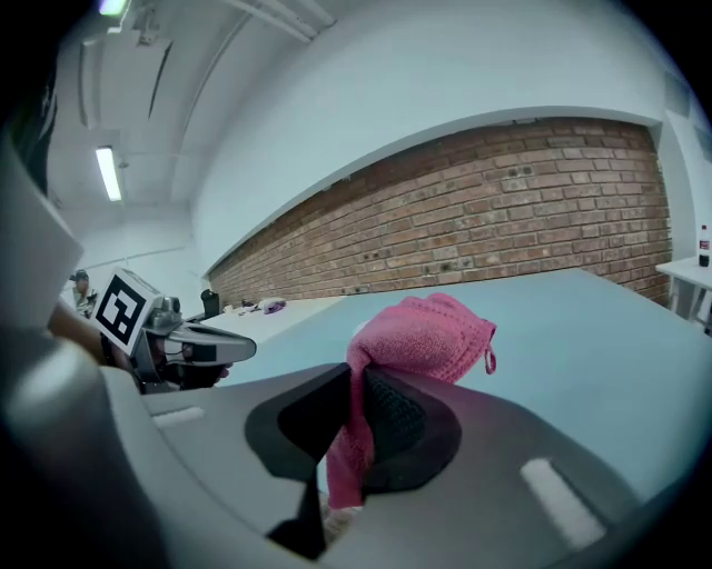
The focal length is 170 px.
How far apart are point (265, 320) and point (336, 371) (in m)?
0.948

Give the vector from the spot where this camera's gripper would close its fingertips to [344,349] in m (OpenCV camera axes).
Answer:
(-0.032, 0.117, 0.302)

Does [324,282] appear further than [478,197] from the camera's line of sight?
Yes

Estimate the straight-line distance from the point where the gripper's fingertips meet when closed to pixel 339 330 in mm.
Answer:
440

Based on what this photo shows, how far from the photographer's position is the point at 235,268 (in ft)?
6.052

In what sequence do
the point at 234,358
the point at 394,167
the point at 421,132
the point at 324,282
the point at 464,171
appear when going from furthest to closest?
the point at 324,282 > the point at 394,167 > the point at 464,171 > the point at 421,132 > the point at 234,358

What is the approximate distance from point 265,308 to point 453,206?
4.029 feet

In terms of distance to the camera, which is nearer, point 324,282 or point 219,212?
point 324,282

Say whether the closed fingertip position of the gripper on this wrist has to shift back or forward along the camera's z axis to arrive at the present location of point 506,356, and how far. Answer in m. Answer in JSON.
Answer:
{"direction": "forward", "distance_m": 0.116}

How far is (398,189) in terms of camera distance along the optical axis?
2.422ft

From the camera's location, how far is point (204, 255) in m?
2.193

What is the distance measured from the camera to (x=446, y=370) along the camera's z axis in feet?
0.306

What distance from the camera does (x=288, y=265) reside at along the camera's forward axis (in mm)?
1262

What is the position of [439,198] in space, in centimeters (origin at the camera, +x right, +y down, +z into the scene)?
(35.7, -37.6, 66.0)

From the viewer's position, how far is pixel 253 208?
3.786 ft

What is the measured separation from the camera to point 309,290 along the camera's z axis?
120.3 cm

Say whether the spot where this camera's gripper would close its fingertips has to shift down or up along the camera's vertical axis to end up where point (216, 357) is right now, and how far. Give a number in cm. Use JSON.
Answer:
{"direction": "down", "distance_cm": 2.8}

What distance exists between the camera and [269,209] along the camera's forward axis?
105.1 cm

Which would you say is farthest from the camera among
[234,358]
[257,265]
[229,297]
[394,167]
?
[229,297]

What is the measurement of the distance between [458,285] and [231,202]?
6.482 ft

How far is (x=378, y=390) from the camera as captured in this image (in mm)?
83

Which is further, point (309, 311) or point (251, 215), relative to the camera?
point (251, 215)

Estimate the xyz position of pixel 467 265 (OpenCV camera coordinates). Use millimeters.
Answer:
(481, -79, 670)

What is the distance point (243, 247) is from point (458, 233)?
1973 mm

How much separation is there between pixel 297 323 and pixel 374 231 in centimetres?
58.9

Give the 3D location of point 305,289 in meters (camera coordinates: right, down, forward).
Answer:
(-0.405, 0.051, 1.222)
